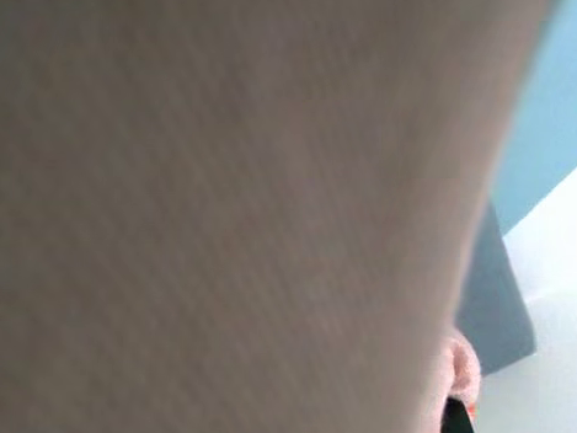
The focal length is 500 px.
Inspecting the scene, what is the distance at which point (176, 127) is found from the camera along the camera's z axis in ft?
0.17

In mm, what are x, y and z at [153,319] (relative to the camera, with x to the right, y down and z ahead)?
(-14, 11, 53)

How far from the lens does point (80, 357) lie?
0.05m

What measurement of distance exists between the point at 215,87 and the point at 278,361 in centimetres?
3.1

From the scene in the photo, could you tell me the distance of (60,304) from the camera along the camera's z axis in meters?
0.05

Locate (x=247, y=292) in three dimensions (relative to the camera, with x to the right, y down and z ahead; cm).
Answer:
(-0.4, 0.8, 5.5)

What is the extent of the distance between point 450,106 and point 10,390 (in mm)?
63

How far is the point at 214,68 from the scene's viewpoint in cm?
5.3

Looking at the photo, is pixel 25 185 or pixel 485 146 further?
pixel 485 146

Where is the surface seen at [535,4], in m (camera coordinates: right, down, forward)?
(0.042, -0.036, 0.083)

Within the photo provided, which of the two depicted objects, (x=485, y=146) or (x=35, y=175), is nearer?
(x=35, y=175)

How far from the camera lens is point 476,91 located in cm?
7.3

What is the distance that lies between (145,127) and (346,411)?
4.2cm

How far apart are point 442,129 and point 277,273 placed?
0.102 ft

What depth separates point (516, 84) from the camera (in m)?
0.09

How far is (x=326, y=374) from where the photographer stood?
6.0 centimetres

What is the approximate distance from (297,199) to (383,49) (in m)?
0.02

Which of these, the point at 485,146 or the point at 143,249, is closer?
the point at 143,249

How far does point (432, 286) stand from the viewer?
0.07 m

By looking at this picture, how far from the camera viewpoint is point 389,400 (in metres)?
0.07
